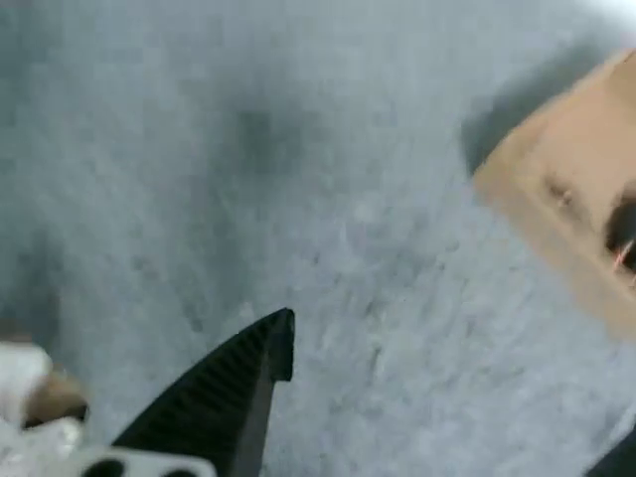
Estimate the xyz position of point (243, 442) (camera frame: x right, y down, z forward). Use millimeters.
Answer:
(-16, 38, 85)

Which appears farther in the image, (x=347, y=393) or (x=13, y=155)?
(x=13, y=155)

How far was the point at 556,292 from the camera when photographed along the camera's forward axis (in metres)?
0.307

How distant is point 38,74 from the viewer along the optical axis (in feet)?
1.146

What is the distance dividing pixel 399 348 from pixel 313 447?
0.081m

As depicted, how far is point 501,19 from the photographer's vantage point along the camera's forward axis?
1.251 ft

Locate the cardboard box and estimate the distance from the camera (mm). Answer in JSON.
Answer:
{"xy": [586, 149], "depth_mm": 341}

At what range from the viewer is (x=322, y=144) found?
1.106 ft

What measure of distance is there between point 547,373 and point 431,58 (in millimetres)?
252

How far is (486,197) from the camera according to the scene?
1.051ft

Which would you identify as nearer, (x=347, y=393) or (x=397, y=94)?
(x=347, y=393)

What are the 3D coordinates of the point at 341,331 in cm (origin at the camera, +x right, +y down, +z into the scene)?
(0.7, 6.1, 29.6)

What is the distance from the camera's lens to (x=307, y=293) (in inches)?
11.93

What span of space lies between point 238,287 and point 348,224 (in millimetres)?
88

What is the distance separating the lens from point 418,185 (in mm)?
329

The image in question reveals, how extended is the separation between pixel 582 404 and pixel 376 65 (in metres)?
0.285

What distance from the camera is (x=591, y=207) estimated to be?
1.071ft
